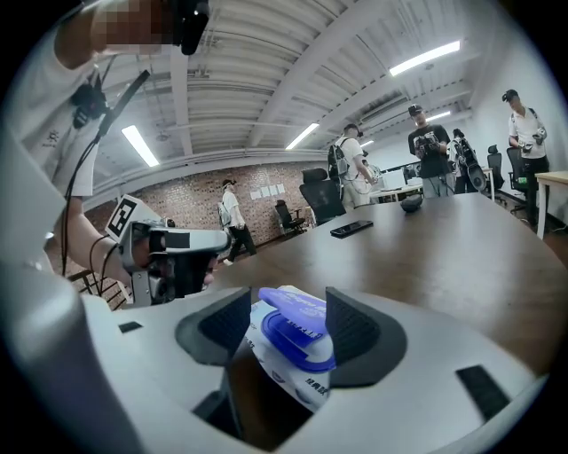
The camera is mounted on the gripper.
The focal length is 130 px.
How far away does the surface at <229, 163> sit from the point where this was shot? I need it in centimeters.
about 335.5 centimeters
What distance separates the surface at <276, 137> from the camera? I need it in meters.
about 3.573 meters
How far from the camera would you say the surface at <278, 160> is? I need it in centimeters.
about 410.7 centimeters
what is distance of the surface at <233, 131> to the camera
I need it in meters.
about 2.743 meters
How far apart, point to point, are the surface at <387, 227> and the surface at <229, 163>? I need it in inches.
about 153.1 inches
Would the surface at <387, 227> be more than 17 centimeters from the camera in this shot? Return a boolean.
true
